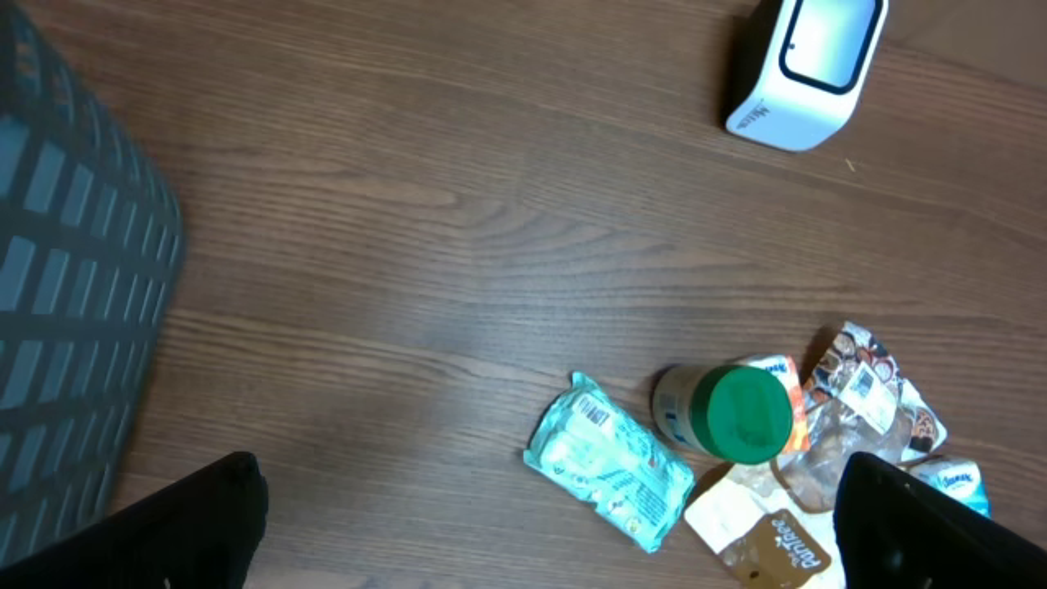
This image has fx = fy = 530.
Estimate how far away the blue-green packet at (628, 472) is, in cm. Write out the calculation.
Actual span ≈ 12.2 cm
Edges: (546, 412), (681, 511)
Span in pixels = √((681 − 546)² + (511 − 412)²) = 167 px
Distance from the camera = focal length × actual span / span in pixels = 530 × 12.2 / 167 = 38.7 cm
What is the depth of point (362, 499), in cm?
37.6
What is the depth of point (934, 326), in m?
0.498
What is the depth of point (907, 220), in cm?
50.5
